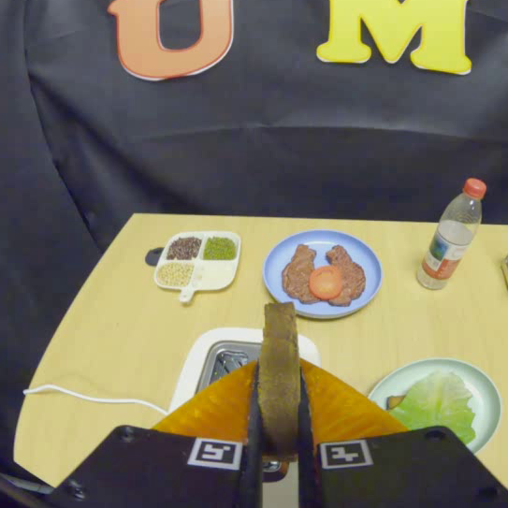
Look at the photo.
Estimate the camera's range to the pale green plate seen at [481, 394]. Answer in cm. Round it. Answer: Looks like 29 centimetres.
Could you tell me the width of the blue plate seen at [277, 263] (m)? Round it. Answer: 0.20 metres or so.
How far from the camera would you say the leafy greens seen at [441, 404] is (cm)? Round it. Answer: 28 centimetres from the camera.
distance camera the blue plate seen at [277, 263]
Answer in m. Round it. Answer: 0.52 metres from the camera.
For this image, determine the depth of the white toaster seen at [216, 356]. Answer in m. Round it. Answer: Maybe 0.24 metres.
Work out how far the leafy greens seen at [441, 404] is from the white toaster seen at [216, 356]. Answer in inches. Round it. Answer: ~12 inches
